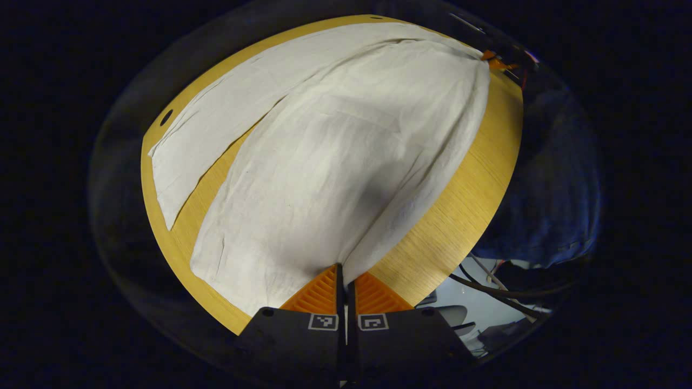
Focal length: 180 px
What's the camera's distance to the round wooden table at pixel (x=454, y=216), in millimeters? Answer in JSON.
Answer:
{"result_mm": 126}
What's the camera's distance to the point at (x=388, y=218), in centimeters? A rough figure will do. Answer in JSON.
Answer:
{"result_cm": 12}
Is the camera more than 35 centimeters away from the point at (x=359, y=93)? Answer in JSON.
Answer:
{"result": false}
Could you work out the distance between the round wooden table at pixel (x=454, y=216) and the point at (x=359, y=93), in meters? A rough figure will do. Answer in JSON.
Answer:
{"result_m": 0.16}
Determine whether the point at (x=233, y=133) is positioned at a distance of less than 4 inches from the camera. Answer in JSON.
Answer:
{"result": false}
